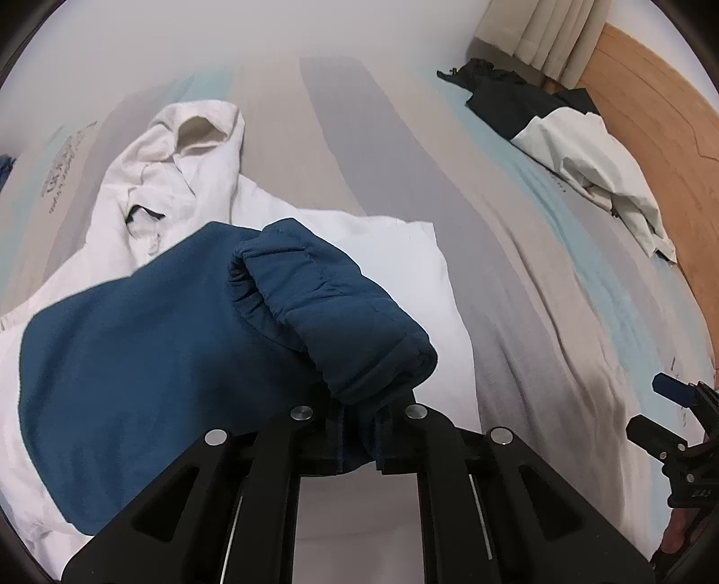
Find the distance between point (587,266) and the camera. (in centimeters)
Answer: 31.7
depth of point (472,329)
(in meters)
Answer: 0.232
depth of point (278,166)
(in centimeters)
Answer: 30.1
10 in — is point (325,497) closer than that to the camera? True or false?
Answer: True.
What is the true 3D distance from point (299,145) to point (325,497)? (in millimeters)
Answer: 378
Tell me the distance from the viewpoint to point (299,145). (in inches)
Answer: 12.8
